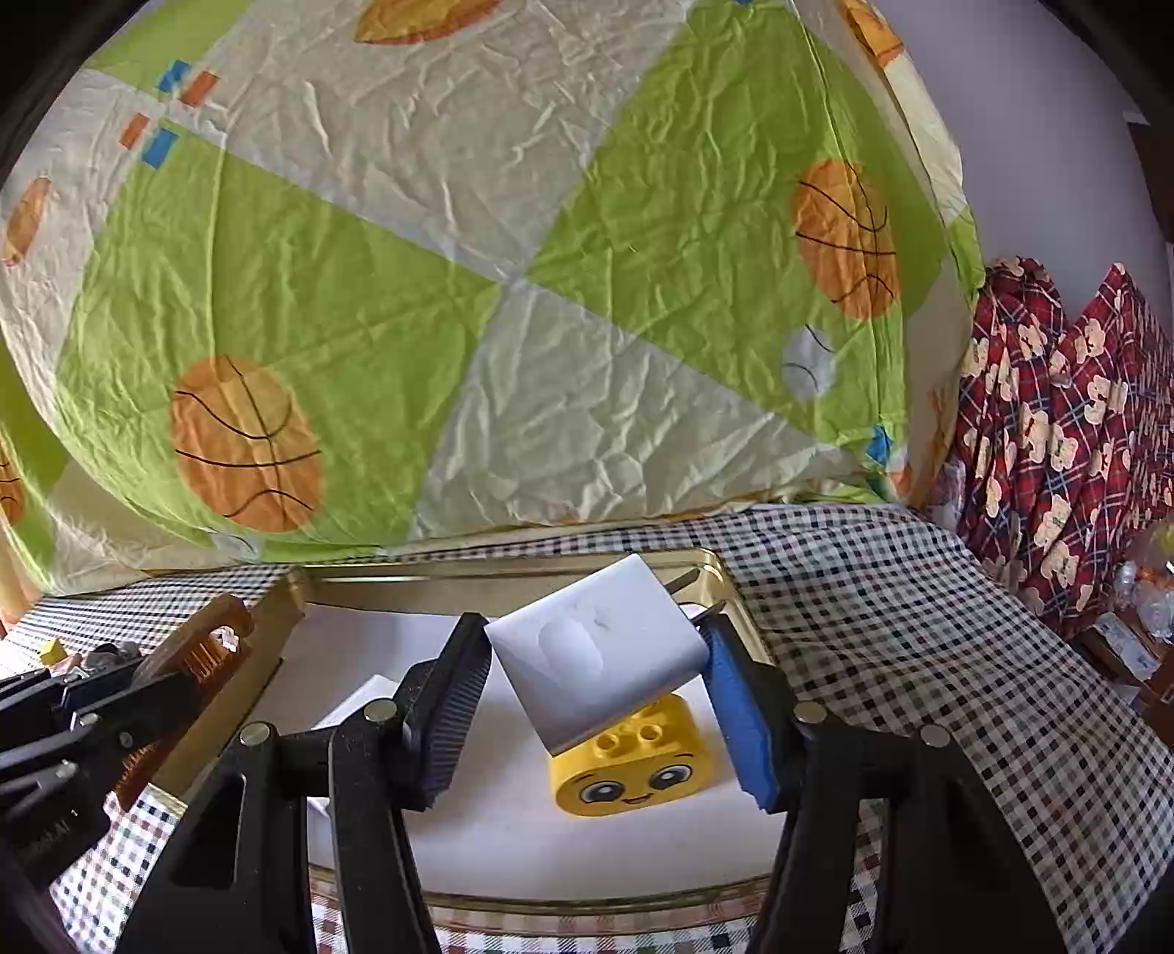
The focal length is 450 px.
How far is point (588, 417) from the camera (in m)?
0.336
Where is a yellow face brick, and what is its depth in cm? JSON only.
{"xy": [646, 759], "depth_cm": 13.9}
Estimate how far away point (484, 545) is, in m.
0.371
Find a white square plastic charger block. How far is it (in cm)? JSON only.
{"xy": [601, 647], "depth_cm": 10.5}
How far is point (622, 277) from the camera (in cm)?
30.1
